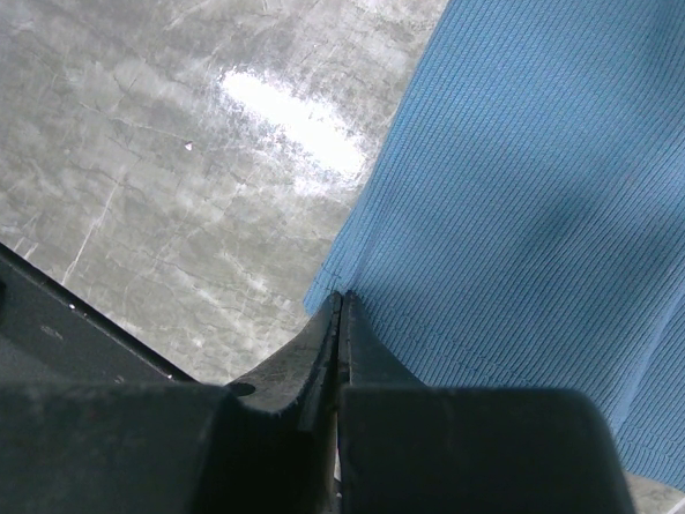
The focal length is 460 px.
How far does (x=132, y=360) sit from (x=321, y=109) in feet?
0.41

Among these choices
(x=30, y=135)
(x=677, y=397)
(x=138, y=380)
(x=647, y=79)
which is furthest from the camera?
(x=138, y=380)

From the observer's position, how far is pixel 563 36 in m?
0.11

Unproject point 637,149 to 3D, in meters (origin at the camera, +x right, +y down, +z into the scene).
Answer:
(0.078, -0.028, 0.116)

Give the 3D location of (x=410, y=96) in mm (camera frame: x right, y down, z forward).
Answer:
(19, -45, 127)

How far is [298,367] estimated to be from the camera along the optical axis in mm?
88

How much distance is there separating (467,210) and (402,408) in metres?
0.11

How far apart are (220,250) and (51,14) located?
0.09 m

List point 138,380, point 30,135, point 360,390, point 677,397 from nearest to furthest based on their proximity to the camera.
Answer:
point 360,390
point 677,397
point 30,135
point 138,380

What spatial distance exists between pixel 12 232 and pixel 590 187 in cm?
20.5

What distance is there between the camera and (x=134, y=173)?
6.20 inches

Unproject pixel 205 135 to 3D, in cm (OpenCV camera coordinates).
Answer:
(-4.4, -3.9, 14.7)

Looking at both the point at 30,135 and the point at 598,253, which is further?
the point at 30,135

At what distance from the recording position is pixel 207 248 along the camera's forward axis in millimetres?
161

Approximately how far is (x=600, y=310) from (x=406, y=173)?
6.9cm

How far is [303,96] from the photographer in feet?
0.44

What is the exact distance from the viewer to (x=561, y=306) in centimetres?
13.2

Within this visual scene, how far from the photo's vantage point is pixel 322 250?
15.1cm

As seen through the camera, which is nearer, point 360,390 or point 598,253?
point 360,390

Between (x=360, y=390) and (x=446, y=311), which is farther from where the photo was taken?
(x=446, y=311)

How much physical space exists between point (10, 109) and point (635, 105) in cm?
19.8

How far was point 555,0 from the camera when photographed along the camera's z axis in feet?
0.36

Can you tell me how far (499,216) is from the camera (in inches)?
5.16
